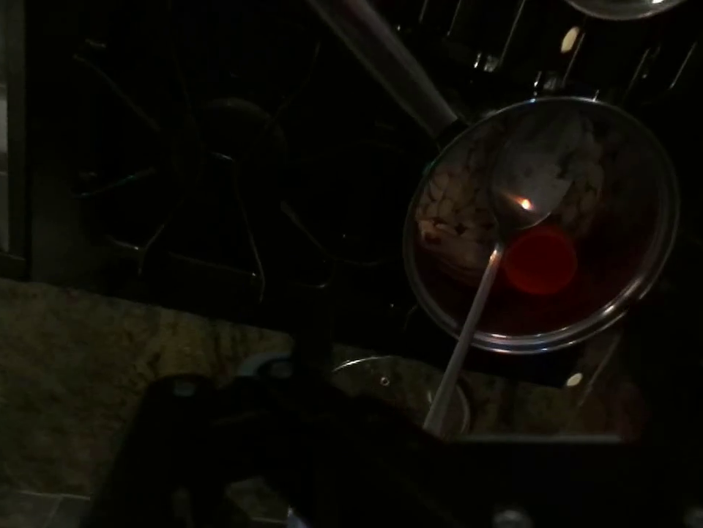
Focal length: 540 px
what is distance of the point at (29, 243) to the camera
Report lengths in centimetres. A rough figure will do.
Seen from the camera, the point at (29, 243) lies at a depth of 50 centimetres.
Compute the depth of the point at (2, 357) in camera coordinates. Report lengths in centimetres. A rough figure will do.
The distance from the camera to the point at (2, 357) is 57 centimetres.
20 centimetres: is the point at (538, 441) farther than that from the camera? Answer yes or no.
No.
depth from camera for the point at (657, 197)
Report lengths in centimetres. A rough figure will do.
From the viewpoint of this photo, the point at (657, 197) is 36 centimetres away.
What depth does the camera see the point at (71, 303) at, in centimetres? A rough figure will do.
Relative to the camera, the point at (71, 303) sits at a depth of 54 centimetres.
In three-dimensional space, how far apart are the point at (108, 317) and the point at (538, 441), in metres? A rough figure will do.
Going straight from the point at (108, 317) to the point at (538, 441) covers 0.53 metres.
